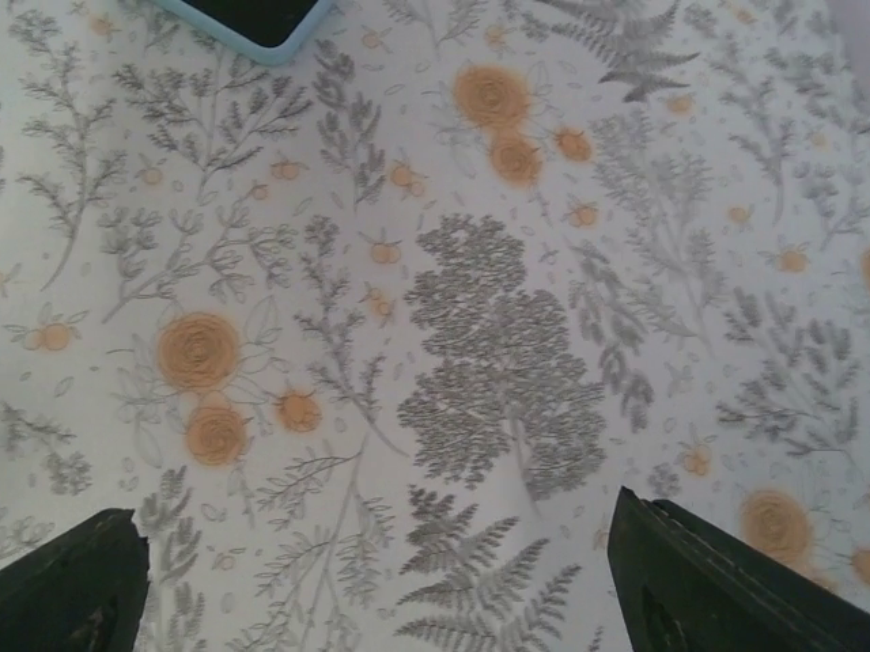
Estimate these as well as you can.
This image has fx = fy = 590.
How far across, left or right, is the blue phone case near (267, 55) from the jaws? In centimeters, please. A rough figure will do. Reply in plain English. The off-center distance of the blue phone case from the gripper centerline is 7cm to the left.
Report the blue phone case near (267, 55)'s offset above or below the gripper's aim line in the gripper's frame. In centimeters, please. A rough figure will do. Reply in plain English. The TCP, moving up or down in the tool frame to center on the blue phone case near (267, 55), needs to go 7cm up.
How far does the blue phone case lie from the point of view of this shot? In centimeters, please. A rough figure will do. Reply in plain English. The camera sees the blue phone case at a depth of 32cm.
